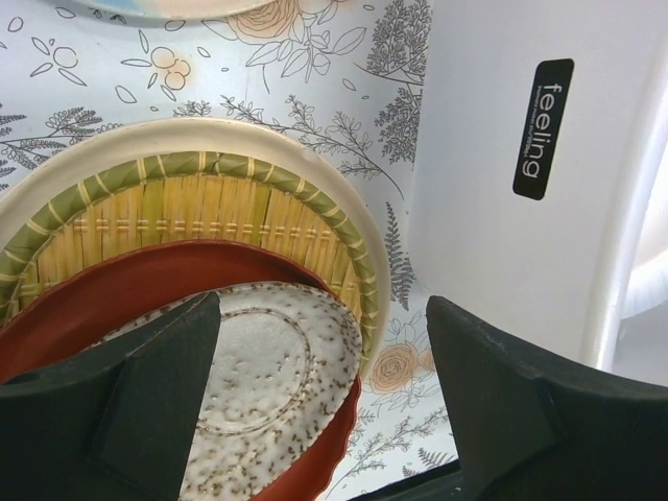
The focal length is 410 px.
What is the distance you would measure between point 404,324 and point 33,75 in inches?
9.32

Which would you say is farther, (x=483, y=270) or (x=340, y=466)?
(x=340, y=466)

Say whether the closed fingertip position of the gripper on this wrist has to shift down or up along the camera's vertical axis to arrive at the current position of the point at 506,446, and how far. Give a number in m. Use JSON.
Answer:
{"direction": "down", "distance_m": 0.023}

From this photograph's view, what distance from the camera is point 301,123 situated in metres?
0.21

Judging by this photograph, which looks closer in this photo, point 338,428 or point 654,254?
point 338,428

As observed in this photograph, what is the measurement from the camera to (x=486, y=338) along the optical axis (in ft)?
0.33

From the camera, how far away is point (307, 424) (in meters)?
0.21

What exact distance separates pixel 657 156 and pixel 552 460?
0.264 ft

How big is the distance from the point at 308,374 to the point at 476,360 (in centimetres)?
12.6

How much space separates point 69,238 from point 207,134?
70mm

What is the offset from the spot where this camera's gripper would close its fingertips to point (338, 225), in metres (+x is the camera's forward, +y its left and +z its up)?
(0.046, -0.007, 0.031)

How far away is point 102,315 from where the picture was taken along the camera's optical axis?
159 mm

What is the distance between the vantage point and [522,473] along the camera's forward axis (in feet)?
0.26

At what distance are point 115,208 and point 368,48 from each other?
0.14 m

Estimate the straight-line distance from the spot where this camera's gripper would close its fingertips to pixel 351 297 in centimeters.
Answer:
6.8

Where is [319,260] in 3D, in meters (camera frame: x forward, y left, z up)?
(0.204, 0.003, -0.003)

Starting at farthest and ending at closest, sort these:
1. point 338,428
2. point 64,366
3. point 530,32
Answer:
point 338,428 > point 530,32 > point 64,366

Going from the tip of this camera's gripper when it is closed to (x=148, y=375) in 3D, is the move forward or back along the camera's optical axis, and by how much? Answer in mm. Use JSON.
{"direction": "back", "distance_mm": 58}

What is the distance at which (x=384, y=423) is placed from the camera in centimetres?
30.2

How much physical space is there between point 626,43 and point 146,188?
6.38 inches

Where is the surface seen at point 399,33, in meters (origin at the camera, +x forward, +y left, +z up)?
(0.210, -0.038, 0.114)

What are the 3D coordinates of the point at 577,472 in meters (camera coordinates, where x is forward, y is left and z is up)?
(0.064, -0.040, -0.035)

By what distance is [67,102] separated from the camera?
16.6 cm

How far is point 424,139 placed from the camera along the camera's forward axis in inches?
8.46

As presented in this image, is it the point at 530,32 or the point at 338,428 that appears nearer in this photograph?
the point at 530,32

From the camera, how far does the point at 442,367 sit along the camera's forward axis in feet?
0.43

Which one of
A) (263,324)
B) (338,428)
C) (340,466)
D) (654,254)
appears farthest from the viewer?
(340,466)
